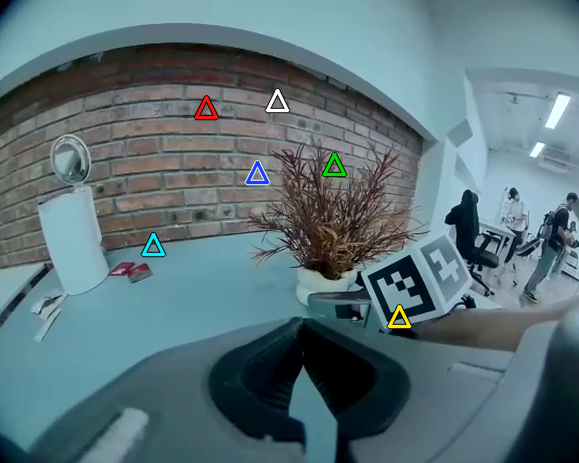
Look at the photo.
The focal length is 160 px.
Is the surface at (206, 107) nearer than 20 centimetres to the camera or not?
no
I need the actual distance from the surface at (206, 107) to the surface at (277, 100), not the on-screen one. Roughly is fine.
25 centimetres
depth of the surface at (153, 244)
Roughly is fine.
48 centimetres
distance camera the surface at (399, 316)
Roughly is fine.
12 centimetres
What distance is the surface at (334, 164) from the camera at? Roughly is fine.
71 centimetres
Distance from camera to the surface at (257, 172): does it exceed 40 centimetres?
yes
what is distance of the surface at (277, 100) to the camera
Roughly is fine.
52 centimetres
